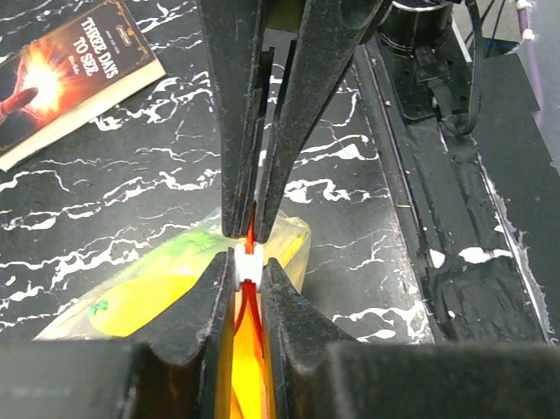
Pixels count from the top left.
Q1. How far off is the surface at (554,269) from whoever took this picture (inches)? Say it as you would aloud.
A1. Fourteen inches

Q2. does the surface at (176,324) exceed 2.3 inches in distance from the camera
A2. Yes

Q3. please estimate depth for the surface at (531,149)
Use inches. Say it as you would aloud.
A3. Fifteen inches

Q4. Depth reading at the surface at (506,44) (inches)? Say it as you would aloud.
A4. Sixteen inches

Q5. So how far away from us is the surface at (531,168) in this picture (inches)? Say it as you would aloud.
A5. Fifteen inches

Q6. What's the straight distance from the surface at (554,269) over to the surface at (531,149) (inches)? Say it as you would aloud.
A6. Four inches

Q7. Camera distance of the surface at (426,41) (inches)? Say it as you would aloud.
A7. Sixteen inches

